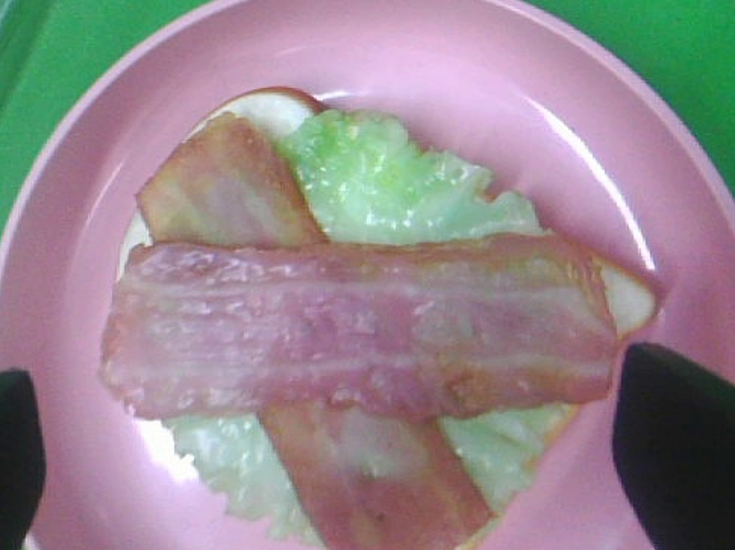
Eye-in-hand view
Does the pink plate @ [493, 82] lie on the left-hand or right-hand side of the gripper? right
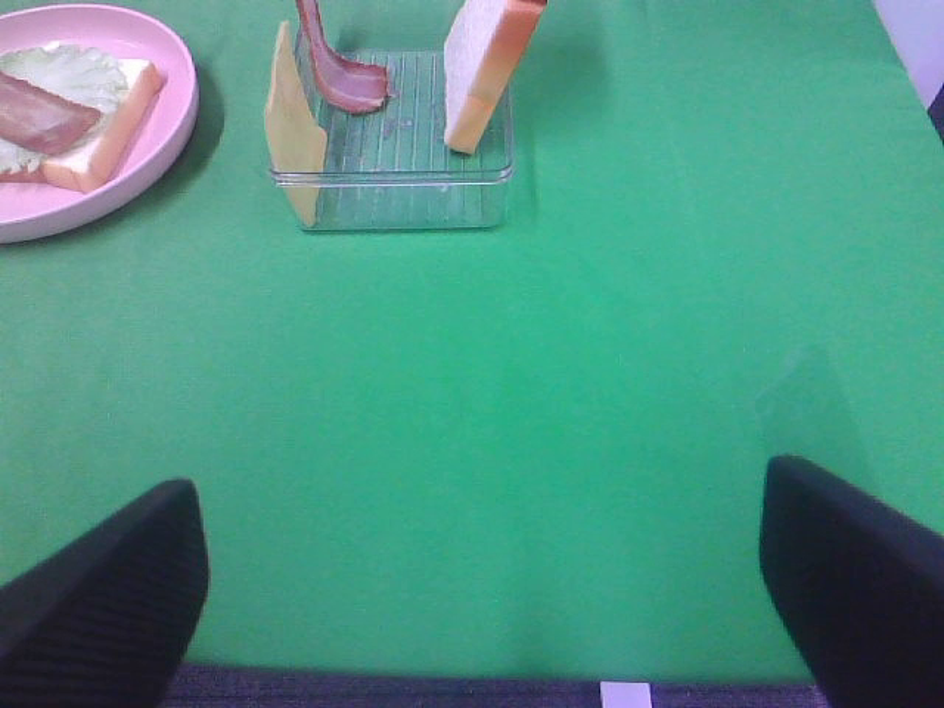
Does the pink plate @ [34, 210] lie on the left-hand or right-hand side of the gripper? left
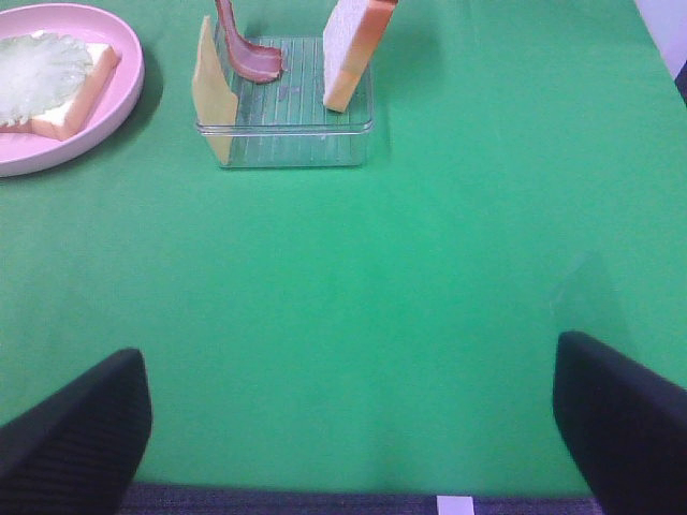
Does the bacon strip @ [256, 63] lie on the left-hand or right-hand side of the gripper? left
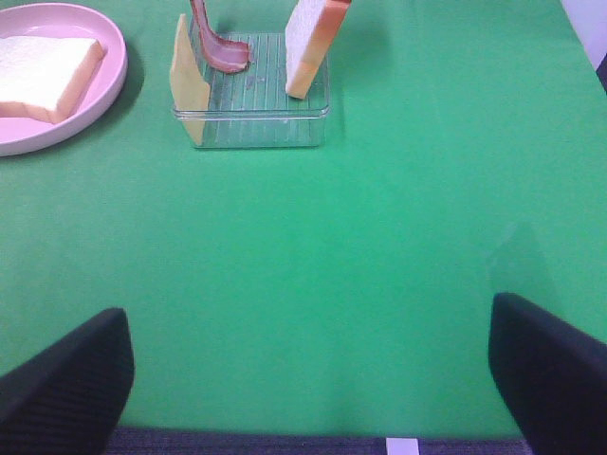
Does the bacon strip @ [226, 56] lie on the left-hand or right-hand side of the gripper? left
